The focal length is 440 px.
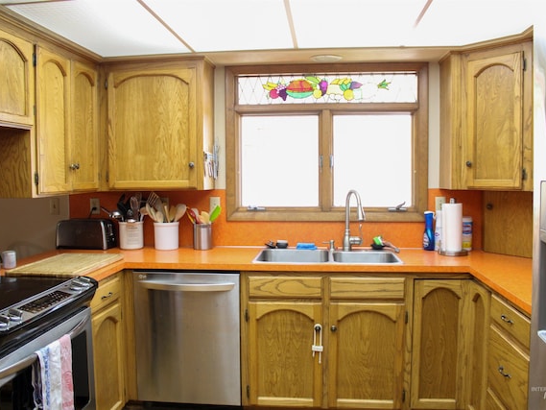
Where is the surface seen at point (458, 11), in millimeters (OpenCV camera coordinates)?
(825, -863, 1951)

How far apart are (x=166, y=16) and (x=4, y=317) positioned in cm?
143

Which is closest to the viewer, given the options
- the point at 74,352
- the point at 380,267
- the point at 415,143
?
the point at 74,352

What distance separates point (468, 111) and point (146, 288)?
2.04 m

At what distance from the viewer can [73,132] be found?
7.99 ft

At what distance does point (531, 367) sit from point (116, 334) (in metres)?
1.91

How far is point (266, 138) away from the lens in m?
2.97

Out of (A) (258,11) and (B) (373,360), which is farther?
(B) (373,360)

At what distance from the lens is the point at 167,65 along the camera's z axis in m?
2.62

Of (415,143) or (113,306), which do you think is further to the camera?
(415,143)

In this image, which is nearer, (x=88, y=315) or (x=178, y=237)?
(x=88, y=315)

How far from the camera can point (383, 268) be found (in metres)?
2.26

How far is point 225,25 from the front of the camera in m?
2.15

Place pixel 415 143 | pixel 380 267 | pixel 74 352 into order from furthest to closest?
pixel 415 143, pixel 380 267, pixel 74 352

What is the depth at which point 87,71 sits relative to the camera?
256 centimetres

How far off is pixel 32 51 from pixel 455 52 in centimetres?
223

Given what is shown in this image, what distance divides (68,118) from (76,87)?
8.1 inches

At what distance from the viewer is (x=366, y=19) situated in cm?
206

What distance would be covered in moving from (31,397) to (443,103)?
2599 mm

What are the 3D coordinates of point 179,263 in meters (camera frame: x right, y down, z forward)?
(-0.50, 0.31, 2.34)

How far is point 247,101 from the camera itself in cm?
293

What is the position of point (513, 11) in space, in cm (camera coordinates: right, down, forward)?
(106, -86, 194)

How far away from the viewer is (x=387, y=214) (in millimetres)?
2846
